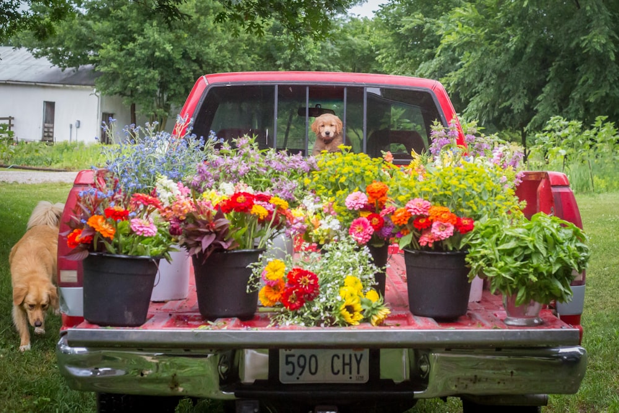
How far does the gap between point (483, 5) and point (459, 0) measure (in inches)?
314

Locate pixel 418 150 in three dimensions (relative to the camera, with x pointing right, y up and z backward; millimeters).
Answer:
(697, 361, -4523)

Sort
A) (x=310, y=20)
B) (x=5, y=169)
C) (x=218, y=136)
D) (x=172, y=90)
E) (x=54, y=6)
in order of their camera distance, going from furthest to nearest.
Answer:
(x=172, y=90), (x=5, y=169), (x=54, y=6), (x=310, y=20), (x=218, y=136)

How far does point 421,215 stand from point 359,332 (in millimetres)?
596

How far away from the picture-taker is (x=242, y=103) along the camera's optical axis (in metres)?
4.37

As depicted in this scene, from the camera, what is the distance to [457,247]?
2.80m

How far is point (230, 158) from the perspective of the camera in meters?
3.61

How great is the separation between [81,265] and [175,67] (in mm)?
33747

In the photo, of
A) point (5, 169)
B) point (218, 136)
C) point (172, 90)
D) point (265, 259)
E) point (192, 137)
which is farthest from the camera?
point (172, 90)

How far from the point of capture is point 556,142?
18672 millimetres

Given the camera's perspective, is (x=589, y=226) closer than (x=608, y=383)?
No

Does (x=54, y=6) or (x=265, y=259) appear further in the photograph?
(x=54, y=6)

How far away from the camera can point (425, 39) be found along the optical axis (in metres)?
34.3

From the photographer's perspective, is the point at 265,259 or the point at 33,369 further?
the point at 33,369

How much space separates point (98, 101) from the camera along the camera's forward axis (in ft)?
130

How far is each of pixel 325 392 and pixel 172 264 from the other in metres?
0.88

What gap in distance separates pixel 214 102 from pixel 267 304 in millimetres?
1935

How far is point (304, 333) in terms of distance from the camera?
2.46 m

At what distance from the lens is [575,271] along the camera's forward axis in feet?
9.49

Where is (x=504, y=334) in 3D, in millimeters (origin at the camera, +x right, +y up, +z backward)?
(692, -452, -2498)

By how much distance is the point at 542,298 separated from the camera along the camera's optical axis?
261 centimetres

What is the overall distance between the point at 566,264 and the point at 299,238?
3.91 ft

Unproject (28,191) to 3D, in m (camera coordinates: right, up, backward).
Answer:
(-6.87, 0.38, -17.22)
